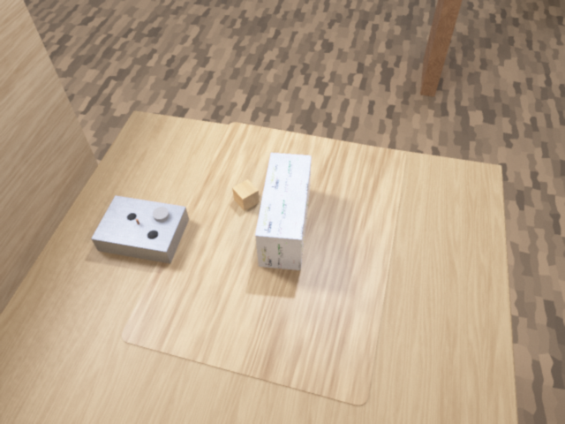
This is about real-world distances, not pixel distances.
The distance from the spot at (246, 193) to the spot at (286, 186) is 3 inches.
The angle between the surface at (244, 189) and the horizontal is 0 degrees.
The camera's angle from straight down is 38 degrees.
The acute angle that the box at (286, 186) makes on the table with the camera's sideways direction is 83 degrees.
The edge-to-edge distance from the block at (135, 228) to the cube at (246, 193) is 3 inches.
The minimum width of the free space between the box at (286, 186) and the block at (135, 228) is 5 inches.
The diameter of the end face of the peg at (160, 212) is 1 inch.
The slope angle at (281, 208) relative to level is 0 degrees.
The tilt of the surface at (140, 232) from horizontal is 0 degrees.
